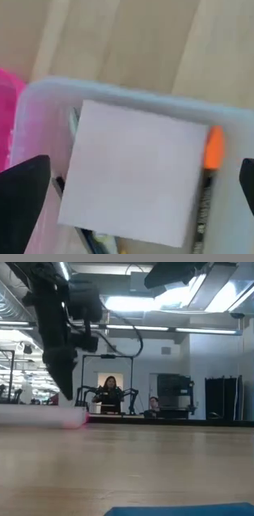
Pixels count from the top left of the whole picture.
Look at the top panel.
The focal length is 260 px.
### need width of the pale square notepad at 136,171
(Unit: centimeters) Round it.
8

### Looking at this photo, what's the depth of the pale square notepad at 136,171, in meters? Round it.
0.16

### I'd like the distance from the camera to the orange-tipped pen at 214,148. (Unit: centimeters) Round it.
15

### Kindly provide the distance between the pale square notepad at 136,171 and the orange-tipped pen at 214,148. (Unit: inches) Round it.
2

